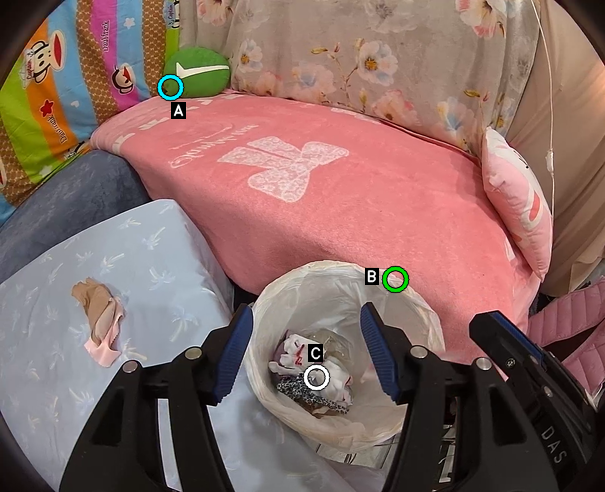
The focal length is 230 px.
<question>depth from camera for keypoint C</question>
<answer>36.5 cm</answer>
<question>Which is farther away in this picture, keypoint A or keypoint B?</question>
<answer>keypoint A</answer>
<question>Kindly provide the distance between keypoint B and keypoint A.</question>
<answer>123.9 cm</answer>
